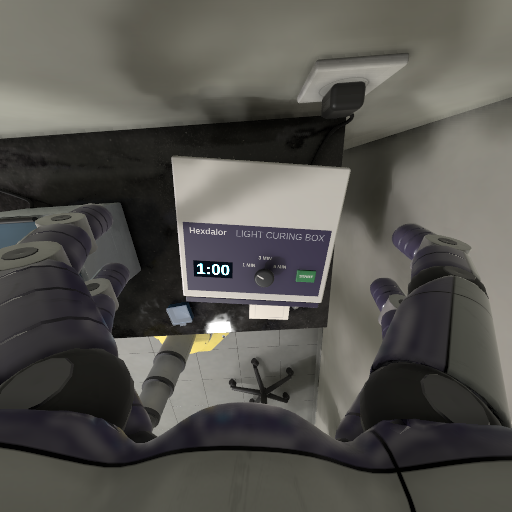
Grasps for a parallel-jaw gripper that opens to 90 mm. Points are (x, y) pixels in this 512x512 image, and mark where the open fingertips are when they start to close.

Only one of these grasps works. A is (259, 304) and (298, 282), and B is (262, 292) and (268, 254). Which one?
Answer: B

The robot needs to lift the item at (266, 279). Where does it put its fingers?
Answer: [[245, 275], [281, 272]]

